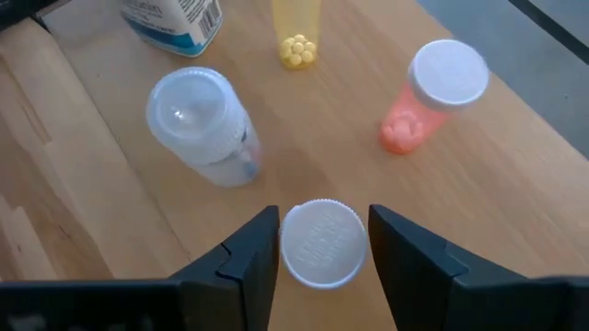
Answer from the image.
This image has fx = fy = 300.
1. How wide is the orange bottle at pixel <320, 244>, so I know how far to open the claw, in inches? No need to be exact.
1
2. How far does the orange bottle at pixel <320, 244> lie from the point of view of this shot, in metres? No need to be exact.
0.09
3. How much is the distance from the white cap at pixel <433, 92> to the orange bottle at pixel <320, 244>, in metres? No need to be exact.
0.06
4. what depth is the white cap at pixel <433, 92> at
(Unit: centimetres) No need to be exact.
10
